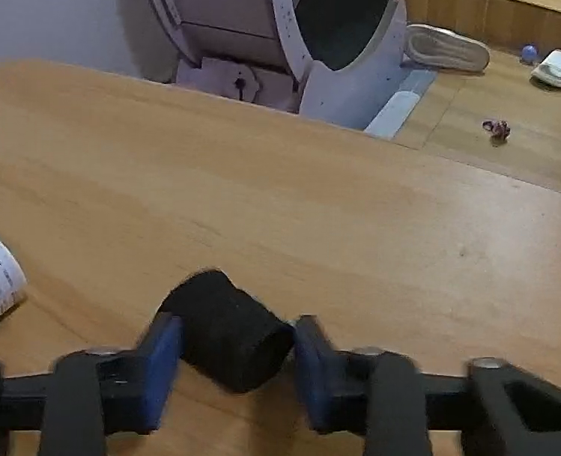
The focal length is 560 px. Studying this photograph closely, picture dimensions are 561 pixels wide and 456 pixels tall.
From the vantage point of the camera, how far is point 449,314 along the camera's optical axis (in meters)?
0.185

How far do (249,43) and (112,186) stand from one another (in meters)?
0.812

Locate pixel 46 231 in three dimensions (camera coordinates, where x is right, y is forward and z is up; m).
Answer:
(-0.096, 0.215, -0.002)

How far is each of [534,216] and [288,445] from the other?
14.6cm

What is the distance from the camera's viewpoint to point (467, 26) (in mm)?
1775

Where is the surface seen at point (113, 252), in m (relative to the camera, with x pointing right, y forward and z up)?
(-0.064, 0.207, -0.010)

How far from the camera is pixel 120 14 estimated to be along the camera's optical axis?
1.079 meters

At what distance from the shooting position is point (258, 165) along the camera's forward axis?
0.253 metres

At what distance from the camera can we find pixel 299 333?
13.4cm

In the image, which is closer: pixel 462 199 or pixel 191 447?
pixel 191 447

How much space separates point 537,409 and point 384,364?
0.112 ft

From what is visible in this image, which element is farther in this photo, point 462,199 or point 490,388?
point 462,199

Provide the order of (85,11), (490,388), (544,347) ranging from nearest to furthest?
(490,388), (544,347), (85,11)

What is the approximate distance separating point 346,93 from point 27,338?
1.128m

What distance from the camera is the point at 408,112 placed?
1346 mm

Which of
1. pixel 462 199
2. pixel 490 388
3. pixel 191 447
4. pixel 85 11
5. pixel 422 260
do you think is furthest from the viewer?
pixel 85 11

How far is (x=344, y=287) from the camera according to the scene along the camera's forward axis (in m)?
0.194

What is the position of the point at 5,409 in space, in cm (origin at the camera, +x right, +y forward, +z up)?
(-4.9, 8.8, -3.4)

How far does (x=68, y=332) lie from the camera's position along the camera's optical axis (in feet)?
0.577

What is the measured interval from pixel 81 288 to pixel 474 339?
13.8 centimetres

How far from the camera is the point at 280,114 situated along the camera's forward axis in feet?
0.945

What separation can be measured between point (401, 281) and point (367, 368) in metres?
0.092

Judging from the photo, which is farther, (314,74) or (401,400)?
(314,74)
